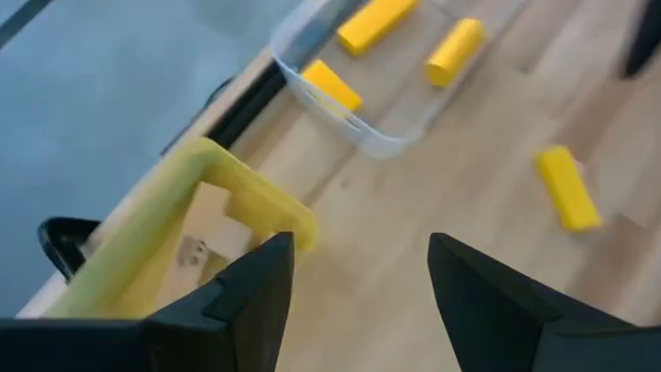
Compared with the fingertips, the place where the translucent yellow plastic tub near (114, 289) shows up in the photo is lower.
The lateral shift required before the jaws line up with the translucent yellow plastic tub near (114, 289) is 19.9 cm left.
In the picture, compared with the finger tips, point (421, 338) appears lower.
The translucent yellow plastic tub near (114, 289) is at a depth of 30.5 cm.
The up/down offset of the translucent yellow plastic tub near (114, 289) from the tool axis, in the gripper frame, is 13.0 cm down.
